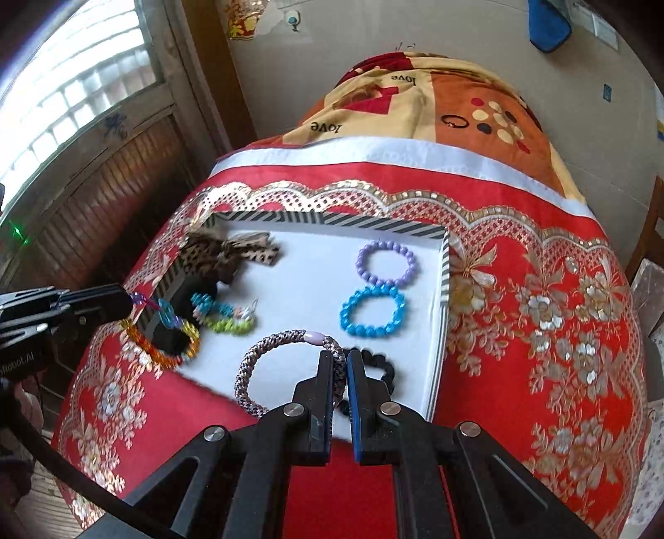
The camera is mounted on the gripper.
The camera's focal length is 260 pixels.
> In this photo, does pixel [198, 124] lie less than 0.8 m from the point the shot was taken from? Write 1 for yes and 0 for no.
1
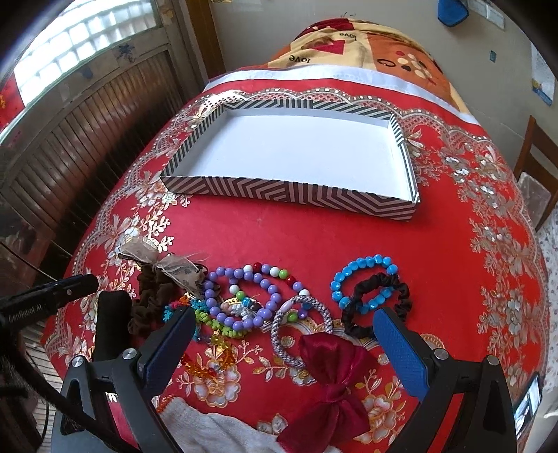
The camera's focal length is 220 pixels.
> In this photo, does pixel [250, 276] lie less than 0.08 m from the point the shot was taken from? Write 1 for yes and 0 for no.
0
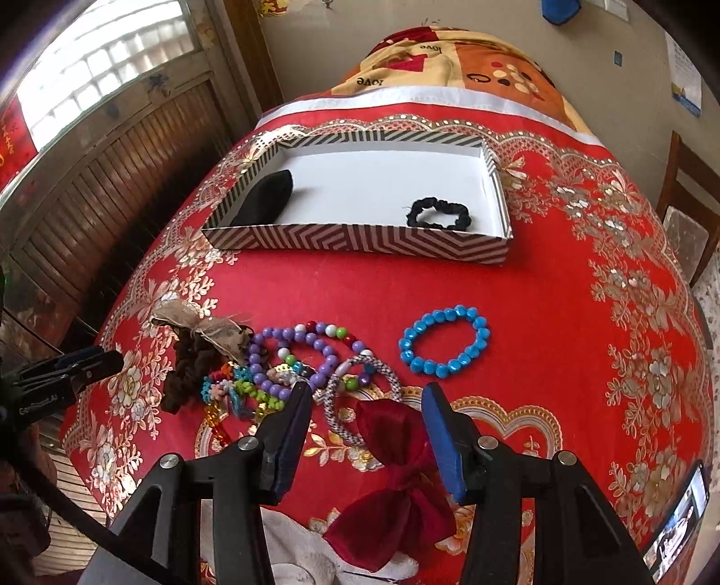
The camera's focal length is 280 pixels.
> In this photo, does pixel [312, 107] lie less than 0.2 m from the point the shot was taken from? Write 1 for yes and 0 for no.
0
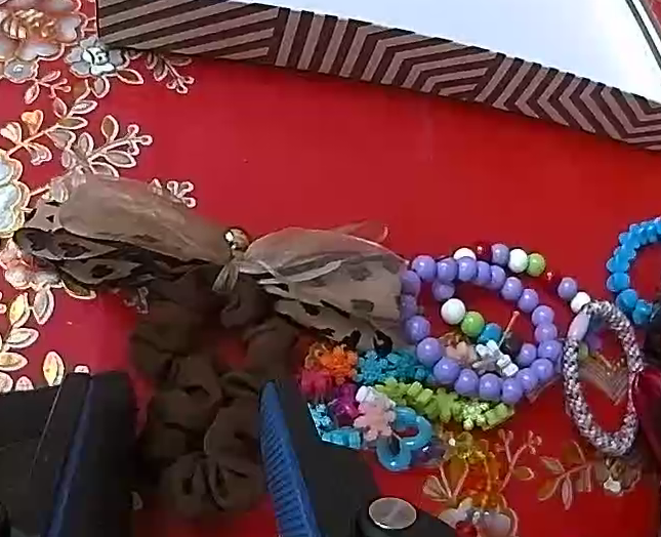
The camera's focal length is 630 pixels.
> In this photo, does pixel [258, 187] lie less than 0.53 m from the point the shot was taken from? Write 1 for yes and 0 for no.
1
